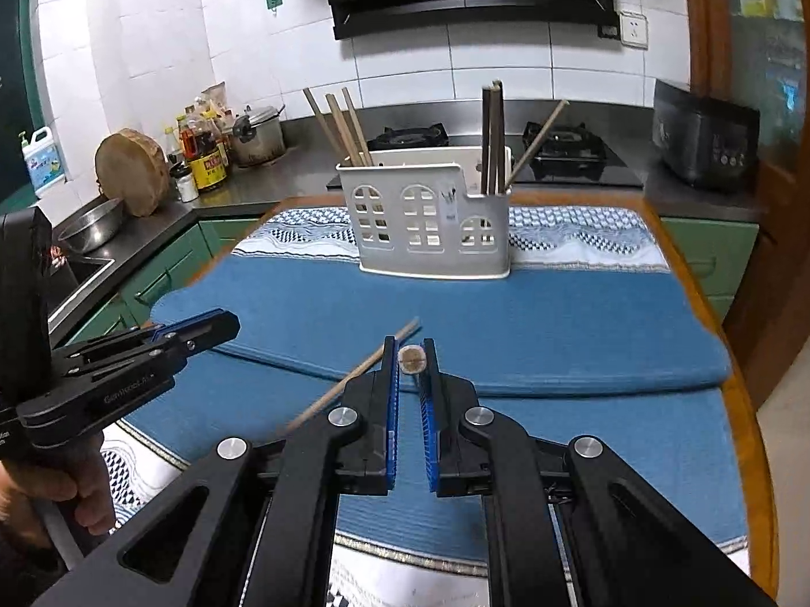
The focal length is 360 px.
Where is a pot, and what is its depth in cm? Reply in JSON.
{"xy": [255, 139], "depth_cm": 110.9}
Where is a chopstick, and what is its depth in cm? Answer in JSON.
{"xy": [412, 326], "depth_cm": 36.3}
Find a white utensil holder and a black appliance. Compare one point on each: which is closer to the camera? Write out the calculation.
White utensil holder: at (422, 219), depth: about 39.4 cm
Black appliance: at (682, 123), depth: about 58.8 cm
Compare the depths: 39.4 < 58.8
Closer: white utensil holder
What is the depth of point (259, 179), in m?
1.025
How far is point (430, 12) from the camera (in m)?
0.895
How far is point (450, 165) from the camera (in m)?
0.347
